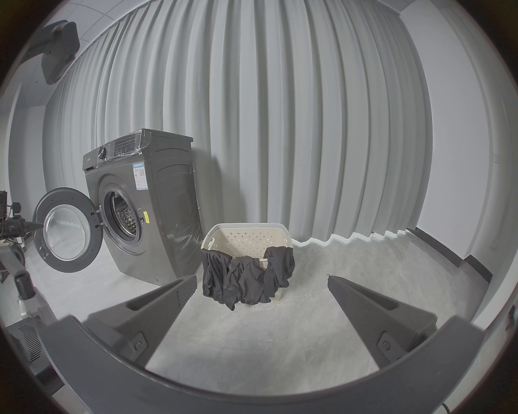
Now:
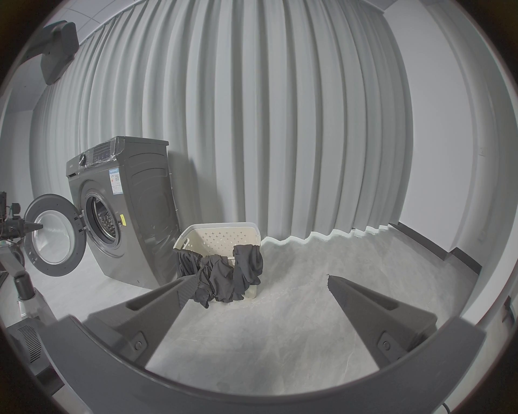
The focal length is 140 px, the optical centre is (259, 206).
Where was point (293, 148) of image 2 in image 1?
[318, 149]
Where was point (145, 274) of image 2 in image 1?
[165, 273]
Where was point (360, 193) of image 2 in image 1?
[381, 197]
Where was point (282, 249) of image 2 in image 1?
[304, 251]
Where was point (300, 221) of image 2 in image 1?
[322, 223]
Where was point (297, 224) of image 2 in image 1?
[318, 226]
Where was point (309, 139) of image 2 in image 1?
[335, 140]
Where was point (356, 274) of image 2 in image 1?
[377, 279]
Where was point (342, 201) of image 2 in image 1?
[364, 204]
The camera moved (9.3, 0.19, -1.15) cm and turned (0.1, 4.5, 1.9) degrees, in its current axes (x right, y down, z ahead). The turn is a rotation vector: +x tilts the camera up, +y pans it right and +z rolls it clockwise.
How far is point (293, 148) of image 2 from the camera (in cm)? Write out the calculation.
Same point in image 1: (318, 149)
Lens distortion: too large to triangulate
Estimated depth: about 95.8 cm
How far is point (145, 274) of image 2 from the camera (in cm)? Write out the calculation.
Same point in image 1: (165, 273)
Lens distortion: too large to triangulate
Estimated depth: about 59.0 cm
